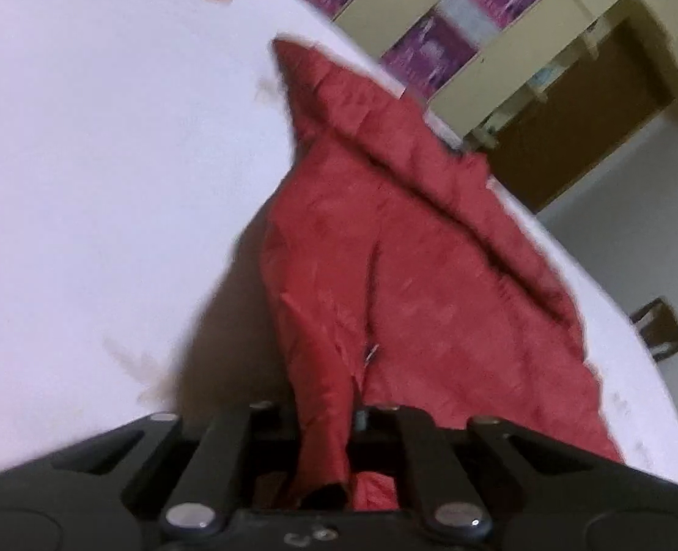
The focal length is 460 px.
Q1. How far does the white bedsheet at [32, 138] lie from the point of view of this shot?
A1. 16.4 centimeters, roughly.

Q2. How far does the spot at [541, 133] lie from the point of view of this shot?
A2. 304.0 centimeters, roughly.

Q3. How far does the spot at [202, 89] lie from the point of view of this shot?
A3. 27.5 centimeters, roughly.

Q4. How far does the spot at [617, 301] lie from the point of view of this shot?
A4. 256.8 centimeters, roughly.

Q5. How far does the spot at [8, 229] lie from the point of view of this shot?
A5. 14.0 centimeters, roughly.

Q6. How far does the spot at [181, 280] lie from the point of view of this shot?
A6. 18.3 centimeters, roughly.

